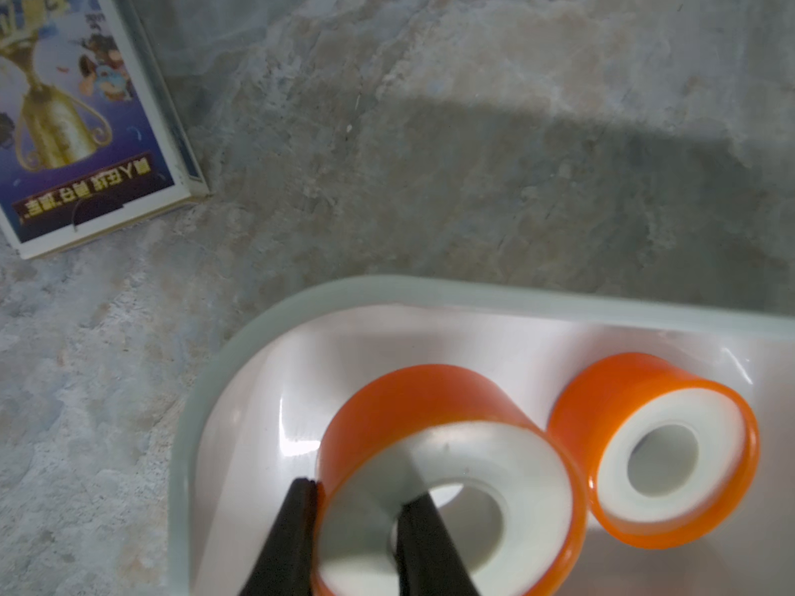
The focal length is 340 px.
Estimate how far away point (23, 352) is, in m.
0.14
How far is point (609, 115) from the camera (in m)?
0.14
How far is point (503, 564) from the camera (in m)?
0.09
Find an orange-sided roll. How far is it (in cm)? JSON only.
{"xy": [431, 432], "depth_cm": 7.3}
